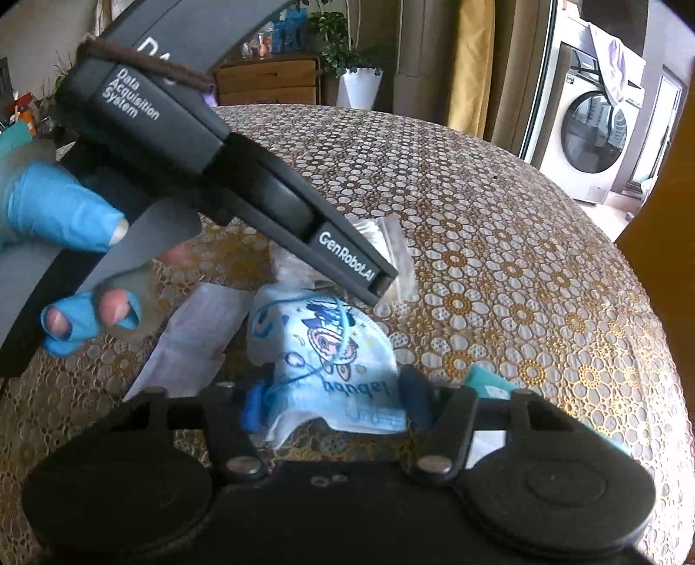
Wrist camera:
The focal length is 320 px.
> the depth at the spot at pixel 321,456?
Depth: 14 cm.
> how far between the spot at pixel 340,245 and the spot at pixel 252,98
165 cm
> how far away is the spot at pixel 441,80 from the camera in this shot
About 123 cm.
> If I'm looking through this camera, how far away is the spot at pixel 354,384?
It's roughly 15 cm from the lens.
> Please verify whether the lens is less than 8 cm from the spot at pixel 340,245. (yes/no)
no
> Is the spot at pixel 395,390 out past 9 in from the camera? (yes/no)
no
